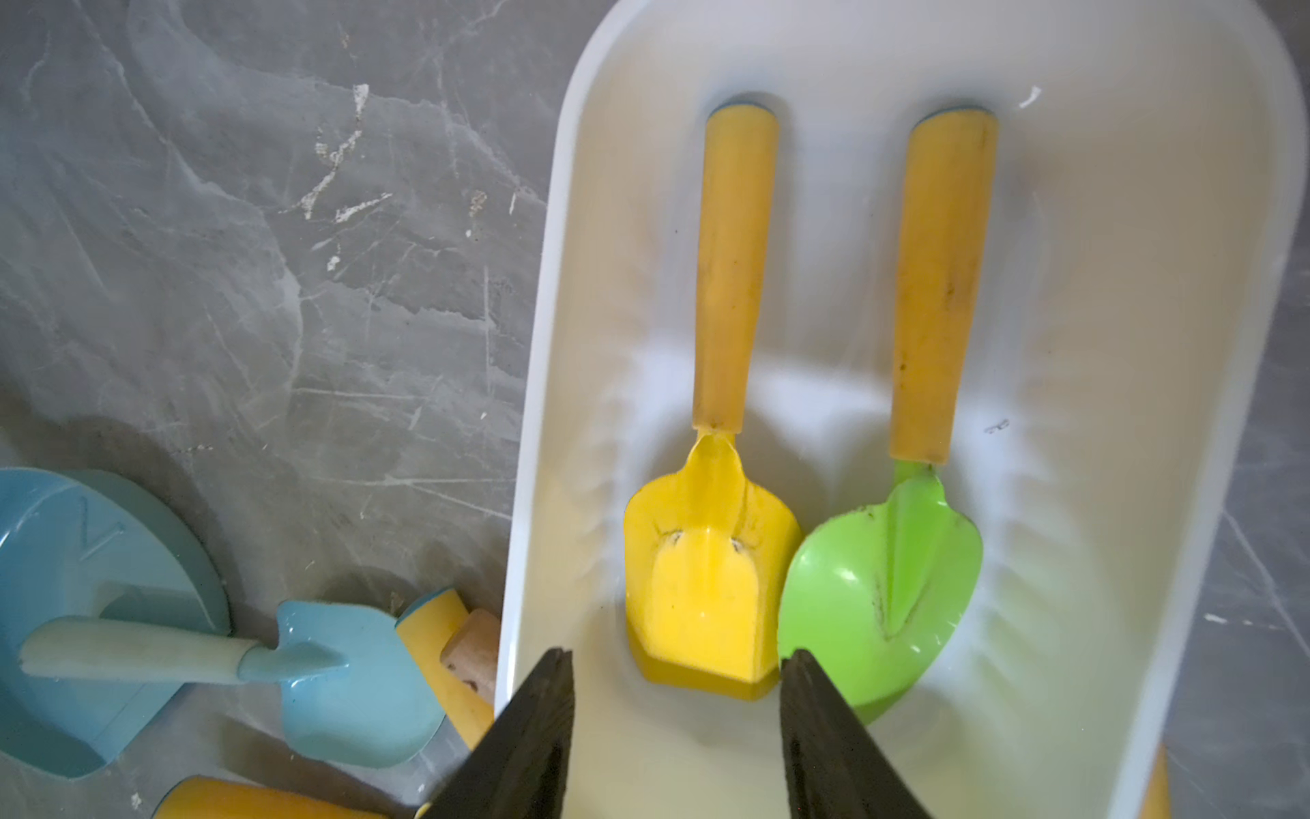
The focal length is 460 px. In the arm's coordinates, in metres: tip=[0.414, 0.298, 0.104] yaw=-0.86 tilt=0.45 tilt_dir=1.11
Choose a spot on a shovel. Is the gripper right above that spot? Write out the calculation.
Shovel: at (711, 536)
Going straight down, the gripper lands at: (705, 558)
Offset right in the picture ≈ 0.002 m
Offset up in the picture ≈ 0.008 m
Picture right, in the arm's axes = (cos(yaw), sin(yaw)) = (cos(-0.86), sin(-0.86)) = (0.652, -0.758)
Picture up, in the arm's axes = (-sin(yaw), cos(yaw)) = (0.758, 0.652)
Move = offset right * picture right + offset up * picture up = 0.002 * (0.652, -0.758) + 0.008 * (0.758, 0.652) = (0.007, 0.004) m
Target = tip + move = (0.414, 0.298) + (0.007, 0.004) = (0.421, 0.302) m
Distance to move = sqrt(0.007^2 + 0.004^2) = 0.008 m
Lined up (within 0.02 m)? 0.008 < 0.02, so yes
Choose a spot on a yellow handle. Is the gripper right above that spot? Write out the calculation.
Yellow handle: at (952, 140)
Going straight down, the gripper lands at: (705, 558)
Offset right in the picture ≈ 0.073 m
Offset up in the picture ≈ 0.126 m
Picture right, in the arm's axes = (cos(yaw), sin(yaw)) = (cos(-0.86), sin(-0.86)) = (0.652, -0.758)
Picture up, in the arm's axes = (-sin(yaw), cos(yaw)) = (0.758, 0.652)
Move = offset right * picture right + offset up * picture up = 0.073 * (0.652, -0.758) + 0.126 * (0.758, 0.652) = (0.143, 0.027) m
Target = tip + move = (0.414, 0.298) + (0.143, 0.027) = (0.557, 0.325) m
Distance to move = sqrt(0.143^2 + 0.027^2) = 0.146 m
Lined up (within 0.02 m)? 0.146 >= 0.02, so no
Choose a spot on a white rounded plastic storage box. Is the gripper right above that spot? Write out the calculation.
White rounded plastic storage box: at (1143, 97)
Going straight down, the gripper lands at: (705, 558)
Offset right in the picture ≈ 0.106 m
Offset up in the picture ≈ 0.122 m
Picture right, in the arm's axes = (cos(yaw), sin(yaw)) = (cos(-0.86), sin(-0.86)) = (0.652, -0.758)
Picture up, in the arm's axes = (-sin(yaw), cos(yaw)) = (0.758, 0.652)
Move = offset right * picture right + offset up * picture up = 0.106 * (0.652, -0.758) + 0.122 * (0.758, 0.652) = (0.162, -0.001) m
Target = tip + move = (0.414, 0.298) + (0.162, -0.001) = (0.576, 0.297) m
Distance to move = sqrt(0.162^2 + (-0.001)^2) = 0.162 m
Lined up (within 0.02 m)? 0.162 >= 0.02, so no
